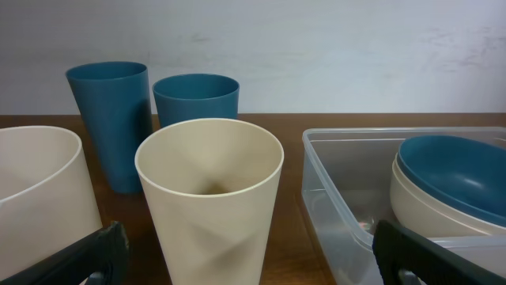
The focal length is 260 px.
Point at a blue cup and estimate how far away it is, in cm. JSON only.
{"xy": [109, 86], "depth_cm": 28.0}
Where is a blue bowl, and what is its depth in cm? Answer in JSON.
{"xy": [454, 165], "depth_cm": 36.0}
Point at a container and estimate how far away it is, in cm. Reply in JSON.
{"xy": [350, 153], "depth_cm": 35.8}
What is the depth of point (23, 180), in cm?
22.1
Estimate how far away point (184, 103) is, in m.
0.242
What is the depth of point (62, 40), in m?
0.525
